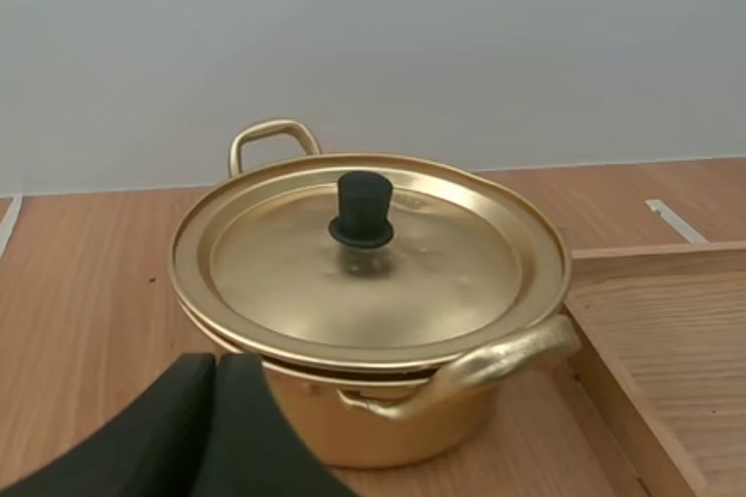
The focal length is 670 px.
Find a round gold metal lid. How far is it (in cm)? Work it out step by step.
Location: (473, 268)
Opposite edges: (171, 264), (567, 264)
Span in the image = 567 - 171 = 396 px
True span ≈ 16.3 cm
Distance = focal length · true span / span in the image = 670 · 16.3 / 396 = 27.6 cm
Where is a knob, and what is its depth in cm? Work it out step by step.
Location: (359, 226)
Opposite edges: (361, 171), (361, 248)
Span in the image = 248 - 171 = 77 px
True span ≈ 3.2 cm
Distance = focal length · true span / span in the image = 670 · 3.2 / 77 = 27.8 cm
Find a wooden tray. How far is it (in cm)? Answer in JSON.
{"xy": [700, 359], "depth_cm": 31.2}
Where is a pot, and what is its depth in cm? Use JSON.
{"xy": [393, 286], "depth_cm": 25.8}
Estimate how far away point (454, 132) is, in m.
0.489
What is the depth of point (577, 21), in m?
0.454
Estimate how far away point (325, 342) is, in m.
0.235
